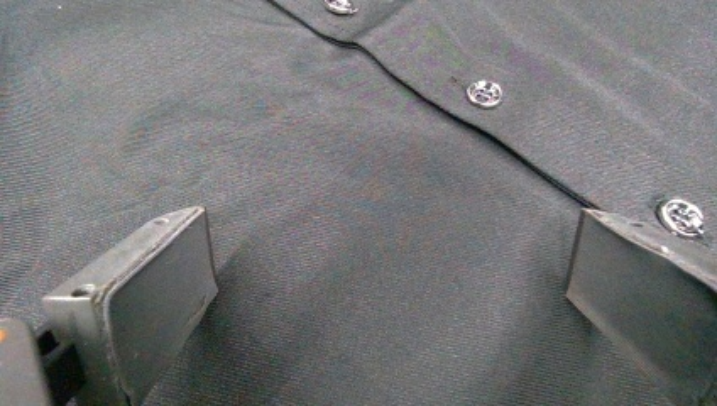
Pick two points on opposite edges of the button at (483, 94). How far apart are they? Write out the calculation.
True span ≈ 1.1 cm
Edge pixels: (467, 94), (501, 94)
Apparent span = 501 - 467 = 34 px
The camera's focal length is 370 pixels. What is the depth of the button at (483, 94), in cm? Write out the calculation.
Depth = focal length · true span / apparent span = 370 · 1.1 / 34 = 12.0 cm
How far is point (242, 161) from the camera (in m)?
0.110
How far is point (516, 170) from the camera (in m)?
0.109
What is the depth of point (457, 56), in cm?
12.8
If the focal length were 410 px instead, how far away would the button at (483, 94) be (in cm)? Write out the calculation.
Depth = focal length · true span / apparent span = 410 · 1.1 / 34 = 13.3 cm
